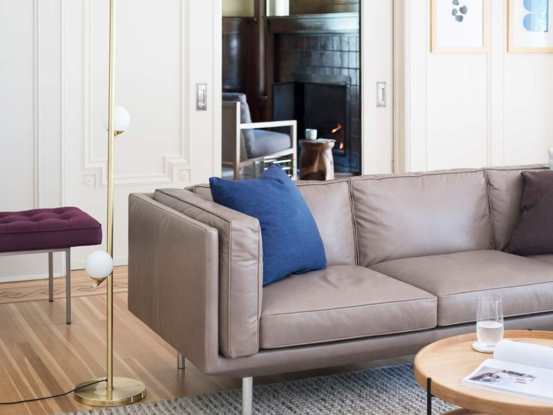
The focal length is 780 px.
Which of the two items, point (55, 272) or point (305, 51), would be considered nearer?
point (55, 272)

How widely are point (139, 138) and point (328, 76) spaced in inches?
115

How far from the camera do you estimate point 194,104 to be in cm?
497

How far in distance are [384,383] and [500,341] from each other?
0.85 m

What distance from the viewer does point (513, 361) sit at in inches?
83.7

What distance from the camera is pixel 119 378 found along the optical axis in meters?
3.01

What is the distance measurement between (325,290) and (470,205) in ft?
3.64

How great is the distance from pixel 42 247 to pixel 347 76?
4.08m

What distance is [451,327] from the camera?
289 centimetres

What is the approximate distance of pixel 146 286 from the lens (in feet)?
9.99

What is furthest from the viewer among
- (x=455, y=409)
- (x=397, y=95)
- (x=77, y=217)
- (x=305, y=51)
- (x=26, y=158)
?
(x=305, y=51)

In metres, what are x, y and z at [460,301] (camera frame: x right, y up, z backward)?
(0.67, -0.34, -2.86)

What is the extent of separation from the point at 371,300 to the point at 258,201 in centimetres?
54

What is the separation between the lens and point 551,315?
3.04 meters

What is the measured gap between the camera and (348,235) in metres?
3.32

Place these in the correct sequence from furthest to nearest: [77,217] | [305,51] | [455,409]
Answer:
1. [305,51]
2. [77,217]
3. [455,409]

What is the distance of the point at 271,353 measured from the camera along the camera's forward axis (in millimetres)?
2595

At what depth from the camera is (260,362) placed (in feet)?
8.48

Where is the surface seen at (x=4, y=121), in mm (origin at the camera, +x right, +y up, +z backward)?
(-1564, 496, -4468)

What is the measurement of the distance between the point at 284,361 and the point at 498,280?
0.91m

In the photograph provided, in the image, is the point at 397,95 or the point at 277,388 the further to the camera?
the point at 397,95

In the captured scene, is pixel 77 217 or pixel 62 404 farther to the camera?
pixel 77 217

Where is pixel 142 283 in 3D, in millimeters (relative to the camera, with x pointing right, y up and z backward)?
(-534, -303, -3094)
